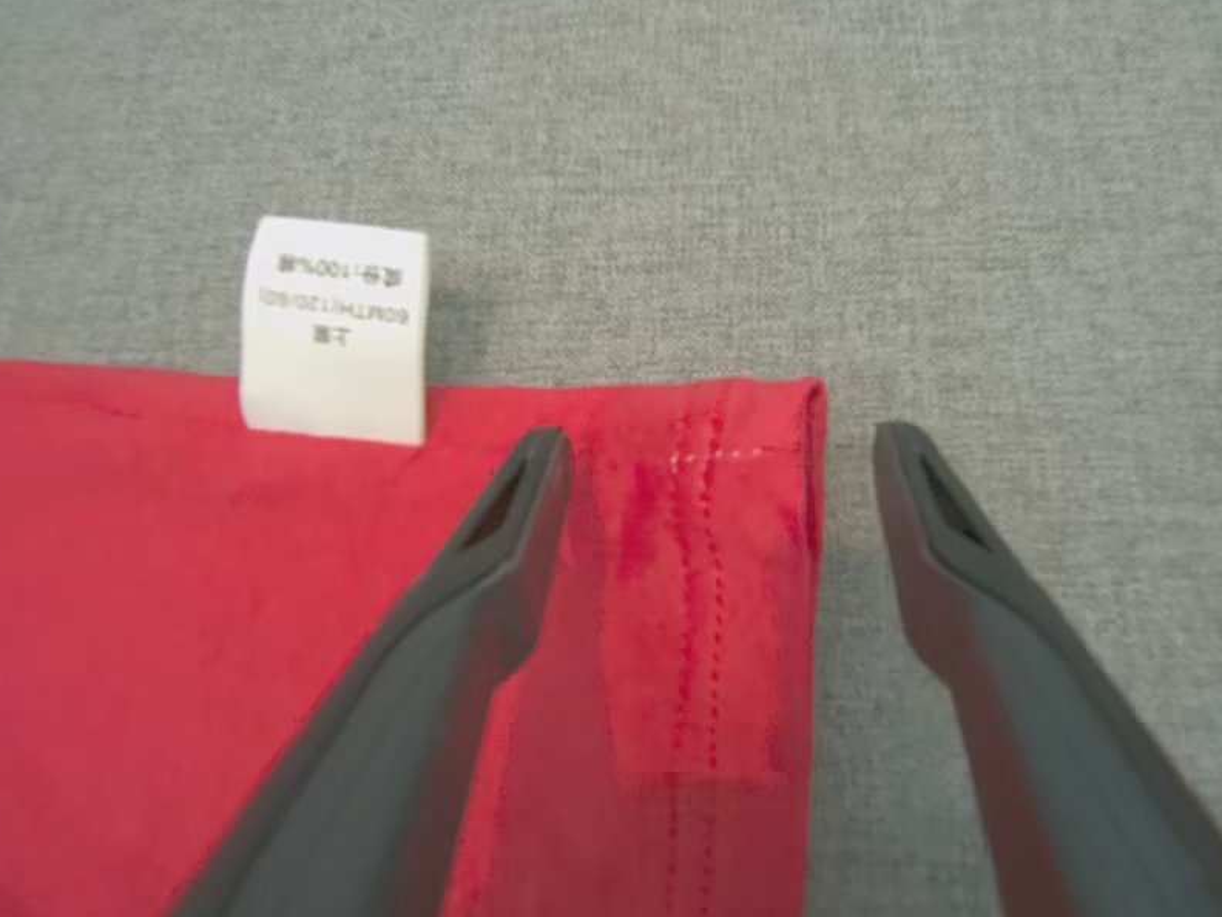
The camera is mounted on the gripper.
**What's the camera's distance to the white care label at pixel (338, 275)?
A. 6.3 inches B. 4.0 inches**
B

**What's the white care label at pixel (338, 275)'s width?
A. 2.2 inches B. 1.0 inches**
B

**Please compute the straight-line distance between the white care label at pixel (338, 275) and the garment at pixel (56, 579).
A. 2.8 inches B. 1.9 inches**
A

